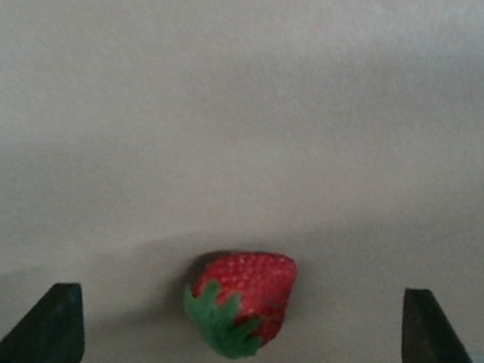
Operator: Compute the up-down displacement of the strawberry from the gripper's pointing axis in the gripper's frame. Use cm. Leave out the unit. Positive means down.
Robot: -0.3
